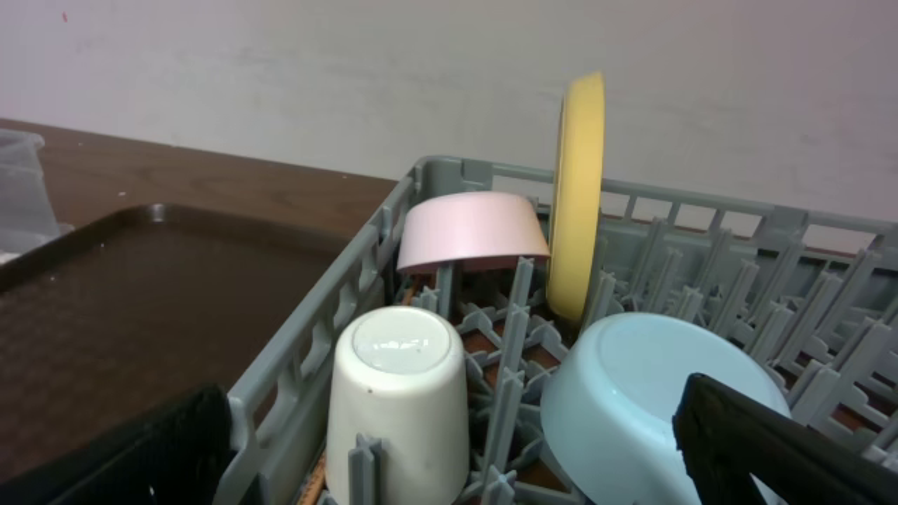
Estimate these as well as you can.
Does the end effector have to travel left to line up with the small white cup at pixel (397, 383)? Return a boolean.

true

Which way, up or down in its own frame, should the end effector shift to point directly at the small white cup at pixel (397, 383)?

It's down.

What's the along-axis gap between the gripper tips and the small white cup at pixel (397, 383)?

7.3 centimetres along the approach axis.

